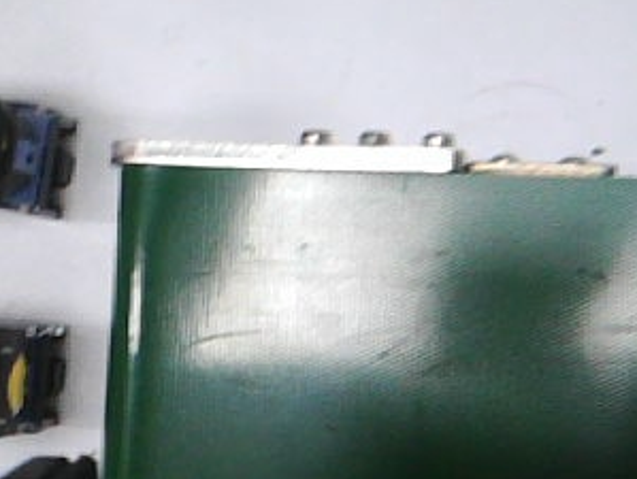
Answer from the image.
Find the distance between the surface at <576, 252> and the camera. about 218 millimetres
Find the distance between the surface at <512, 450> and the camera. about 218 millimetres
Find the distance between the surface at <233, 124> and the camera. about 308 millimetres
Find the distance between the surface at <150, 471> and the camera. about 233 millimetres
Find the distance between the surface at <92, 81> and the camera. about 317 millimetres
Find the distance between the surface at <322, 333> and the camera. about 228 millimetres
